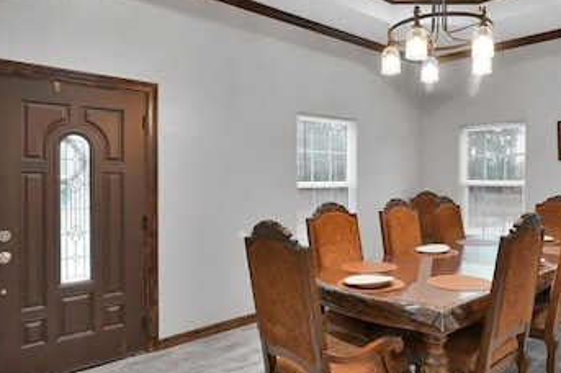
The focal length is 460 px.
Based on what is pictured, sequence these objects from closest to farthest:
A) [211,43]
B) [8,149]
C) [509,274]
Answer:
[509,274]
[8,149]
[211,43]

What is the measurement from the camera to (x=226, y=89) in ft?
13.4

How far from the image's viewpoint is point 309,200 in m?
4.78

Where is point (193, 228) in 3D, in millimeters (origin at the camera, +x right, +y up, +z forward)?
(-656, -332, 3909)

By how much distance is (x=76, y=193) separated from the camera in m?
3.41

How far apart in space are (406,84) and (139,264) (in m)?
3.69

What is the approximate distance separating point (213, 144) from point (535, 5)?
3203 millimetres

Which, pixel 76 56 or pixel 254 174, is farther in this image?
pixel 254 174

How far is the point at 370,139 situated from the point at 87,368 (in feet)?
11.1

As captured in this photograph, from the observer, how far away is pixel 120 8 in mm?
3560

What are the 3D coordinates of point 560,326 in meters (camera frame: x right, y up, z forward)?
(1.71, -0.85, 2.57)

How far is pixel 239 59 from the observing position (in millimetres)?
4144

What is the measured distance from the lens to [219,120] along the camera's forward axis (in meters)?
4.05

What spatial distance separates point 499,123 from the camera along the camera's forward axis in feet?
16.0

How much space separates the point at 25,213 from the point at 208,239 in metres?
1.28

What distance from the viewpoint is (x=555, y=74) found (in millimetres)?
4376

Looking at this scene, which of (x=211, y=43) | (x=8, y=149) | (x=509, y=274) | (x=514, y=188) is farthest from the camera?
(x=514, y=188)

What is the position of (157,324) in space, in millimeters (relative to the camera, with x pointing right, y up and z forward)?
(-885, -1043, 3733)

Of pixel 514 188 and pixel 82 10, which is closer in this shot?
pixel 82 10

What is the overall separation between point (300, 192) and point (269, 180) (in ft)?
1.54

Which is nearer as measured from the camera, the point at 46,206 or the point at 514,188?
the point at 46,206

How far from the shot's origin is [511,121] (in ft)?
15.7

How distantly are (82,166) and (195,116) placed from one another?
912 millimetres
